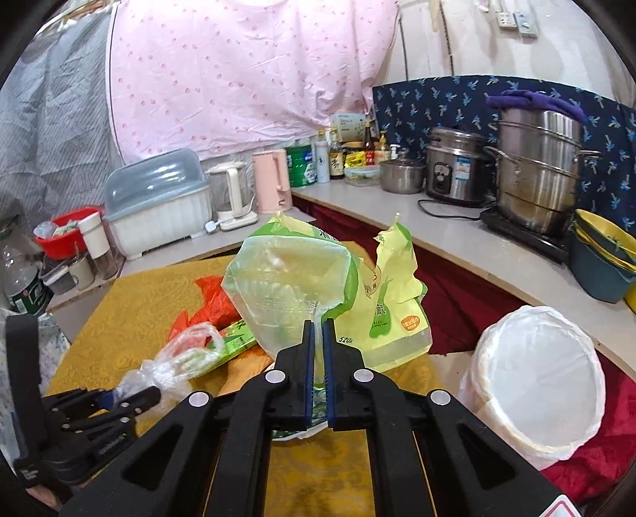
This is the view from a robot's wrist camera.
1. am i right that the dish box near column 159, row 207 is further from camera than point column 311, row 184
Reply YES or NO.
NO
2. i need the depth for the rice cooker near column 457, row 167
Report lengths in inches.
About 25.9 in from the camera.
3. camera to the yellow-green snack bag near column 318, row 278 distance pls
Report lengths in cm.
Estimated at 13.3 cm.
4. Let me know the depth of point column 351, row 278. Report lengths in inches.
I'd say 5.1 in.
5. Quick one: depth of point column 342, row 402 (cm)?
Approximately 6.8 cm.
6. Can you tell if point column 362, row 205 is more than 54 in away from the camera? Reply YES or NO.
NO
